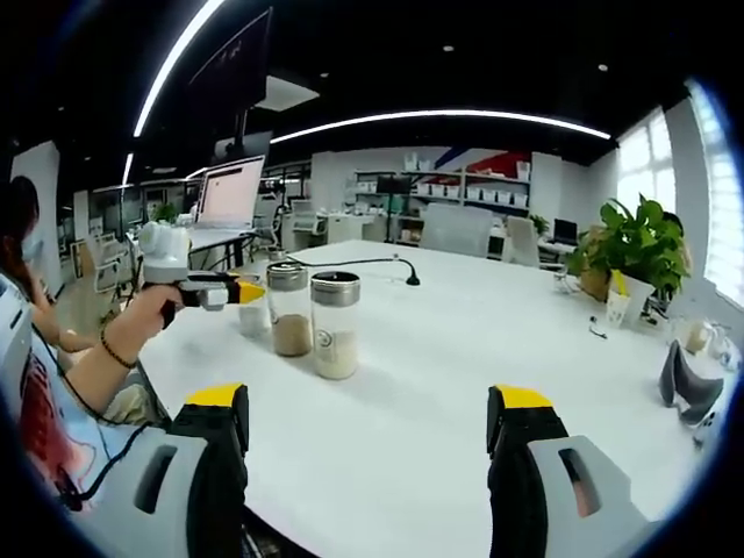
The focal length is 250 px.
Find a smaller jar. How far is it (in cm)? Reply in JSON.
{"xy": [334, 291], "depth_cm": 25.2}
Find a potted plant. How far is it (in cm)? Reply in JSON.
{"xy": [541, 223], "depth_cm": 255.1}
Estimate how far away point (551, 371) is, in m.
0.279
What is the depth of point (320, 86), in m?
2.552
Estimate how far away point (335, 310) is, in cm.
25.8
